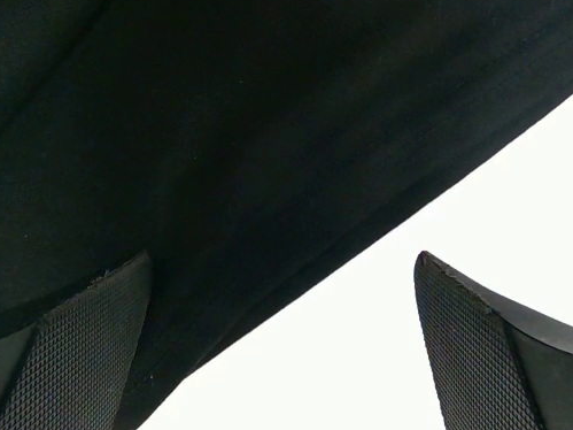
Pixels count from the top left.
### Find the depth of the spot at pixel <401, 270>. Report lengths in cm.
That's 18.7 cm.

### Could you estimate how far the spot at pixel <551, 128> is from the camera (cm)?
About 18.0 cm.

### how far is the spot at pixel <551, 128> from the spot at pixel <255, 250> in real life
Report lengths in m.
Looks like 0.130 m.

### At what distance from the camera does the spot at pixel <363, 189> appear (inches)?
Depth: 6.3 in.

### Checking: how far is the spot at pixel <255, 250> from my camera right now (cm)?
It's roughly 15.9 cm from the lens.

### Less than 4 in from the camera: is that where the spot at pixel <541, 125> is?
no

